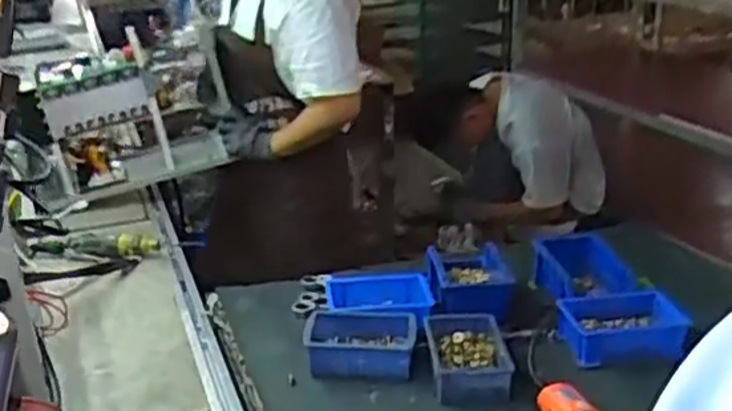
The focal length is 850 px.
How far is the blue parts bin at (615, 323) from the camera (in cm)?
113.9
